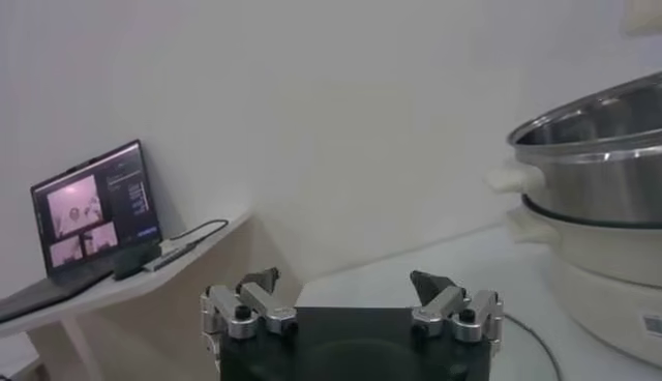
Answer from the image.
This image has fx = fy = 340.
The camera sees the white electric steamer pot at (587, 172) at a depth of 279 mm.
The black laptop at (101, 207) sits 819 mm from the camera.
